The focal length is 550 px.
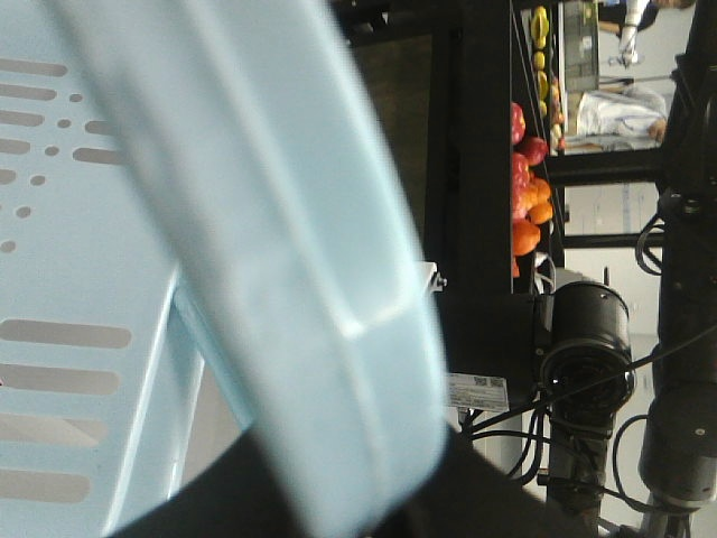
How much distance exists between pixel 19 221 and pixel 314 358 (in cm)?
20.2

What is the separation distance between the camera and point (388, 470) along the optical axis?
68mm

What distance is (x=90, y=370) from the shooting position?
7.60 inches

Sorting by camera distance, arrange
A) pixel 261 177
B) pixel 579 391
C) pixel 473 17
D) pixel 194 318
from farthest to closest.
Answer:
pixel 473 17
pixel 579 391
pixel 194 318
pixel 261 177

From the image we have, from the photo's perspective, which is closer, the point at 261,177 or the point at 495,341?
the point at 261,177

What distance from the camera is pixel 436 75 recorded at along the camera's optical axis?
1.324 meters

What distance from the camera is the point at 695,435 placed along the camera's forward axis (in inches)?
14.13

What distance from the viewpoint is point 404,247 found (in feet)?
0.232

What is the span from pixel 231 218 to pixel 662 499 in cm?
42.3

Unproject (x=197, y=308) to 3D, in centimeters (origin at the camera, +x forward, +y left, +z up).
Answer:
(20.3, 5.4, -2.3)

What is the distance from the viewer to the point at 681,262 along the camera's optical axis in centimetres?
34.7

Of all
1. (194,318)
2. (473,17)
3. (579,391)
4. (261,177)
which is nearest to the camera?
(261,177)

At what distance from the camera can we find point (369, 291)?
7.0cm

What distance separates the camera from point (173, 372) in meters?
0.210

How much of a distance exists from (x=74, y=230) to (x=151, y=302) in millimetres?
47

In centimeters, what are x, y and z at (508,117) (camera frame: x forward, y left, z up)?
(115.3, -33.8, 27.0)

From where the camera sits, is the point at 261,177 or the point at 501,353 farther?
the point at 501,353

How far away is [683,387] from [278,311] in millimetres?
378

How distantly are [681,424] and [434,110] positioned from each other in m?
1.033

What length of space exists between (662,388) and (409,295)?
373 mm

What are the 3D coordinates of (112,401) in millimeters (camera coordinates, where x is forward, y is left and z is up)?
(188, 79, -52)

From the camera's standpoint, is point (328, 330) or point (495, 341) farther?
point (495, 341)

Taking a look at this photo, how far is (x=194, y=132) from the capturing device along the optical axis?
0.211 feet
